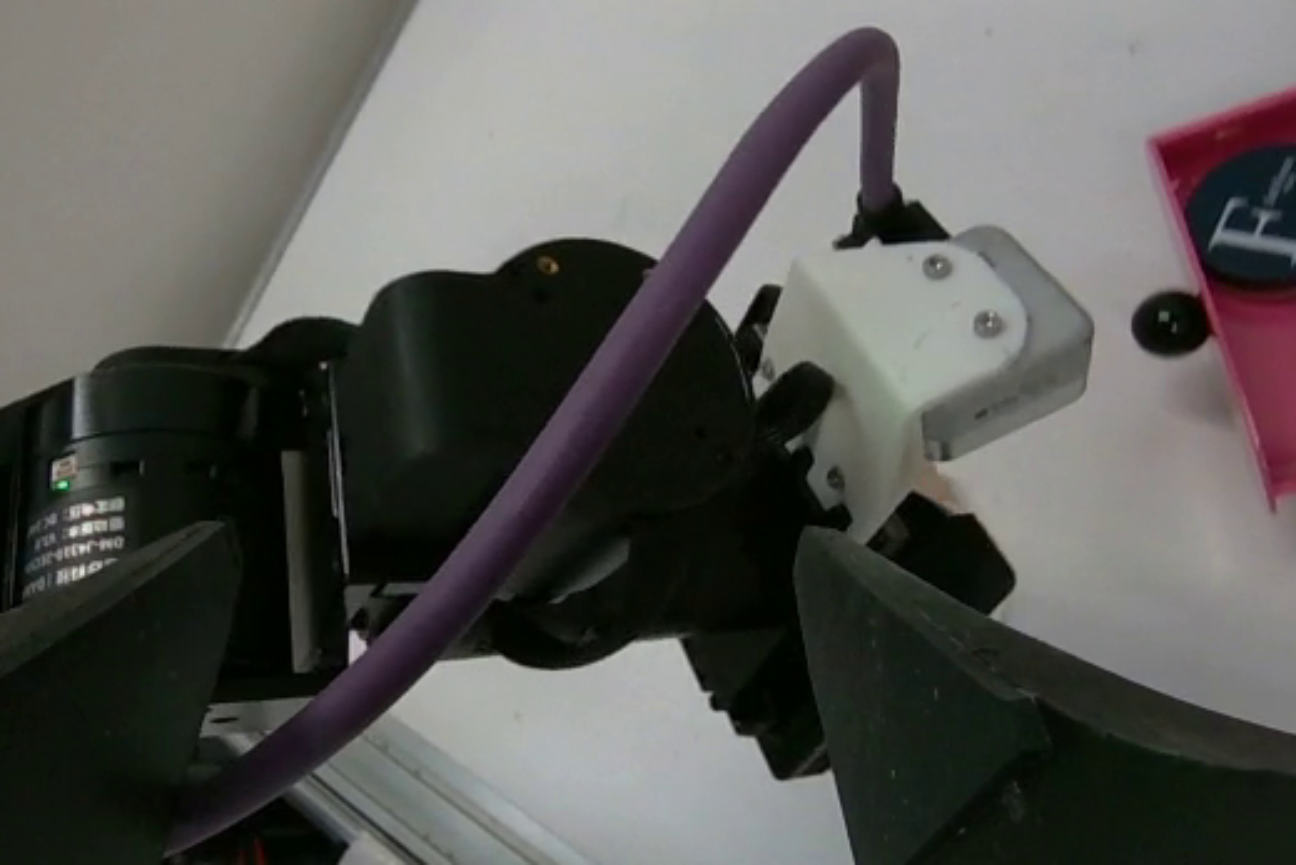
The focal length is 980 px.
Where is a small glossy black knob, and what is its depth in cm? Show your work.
Pixel: (1167, 325)
Edges: (1171, 292), (1171, 355)
Size in the image = 355 − 292 = 63 px
True size ≈ 2.7 cm
Distance = focal length × true size ÷ size in the image = 980 × 2.7 ÷ 63 = 42.0 cm
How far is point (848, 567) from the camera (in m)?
0.124
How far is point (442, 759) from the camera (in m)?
0.622
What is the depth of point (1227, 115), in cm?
42.3
